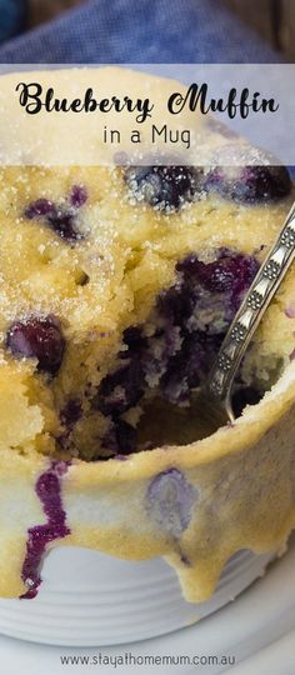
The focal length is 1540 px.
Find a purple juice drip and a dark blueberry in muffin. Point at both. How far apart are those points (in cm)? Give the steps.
Purple juice drip: at (48, 528), depth: about 23.4 cm
Dark blueberry in muffin: at (221, 273), depth: about 26.5 cm
Difference in the image plane: about 4.9 cm
Depth difference = 26.5 - 23.4 = 3.1 cm
Distance = sqrt(difference in the image plane^2 + depth difference^2) = sqrt(4.9^2 + 3.1^2) = 5.8 cm
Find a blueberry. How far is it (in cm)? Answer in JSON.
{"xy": [249, 183], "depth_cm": 27.0}
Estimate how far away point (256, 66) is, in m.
0.345
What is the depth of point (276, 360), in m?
0.260
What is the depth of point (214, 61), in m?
0.354
